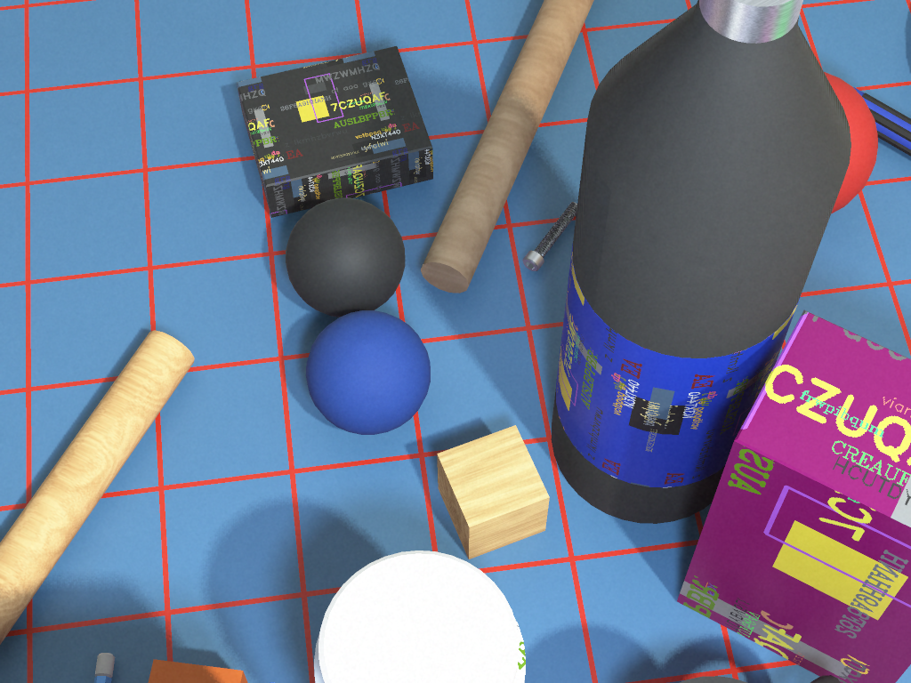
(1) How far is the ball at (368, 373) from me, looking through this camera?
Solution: Roughly 67.6 cm.
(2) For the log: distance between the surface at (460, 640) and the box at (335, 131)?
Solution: Roughly 32.5 cm.
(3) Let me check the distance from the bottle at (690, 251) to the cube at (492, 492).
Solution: That's roughly 19.7 cm.
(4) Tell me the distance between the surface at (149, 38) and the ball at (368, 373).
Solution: The distance is about 27.2 cm.
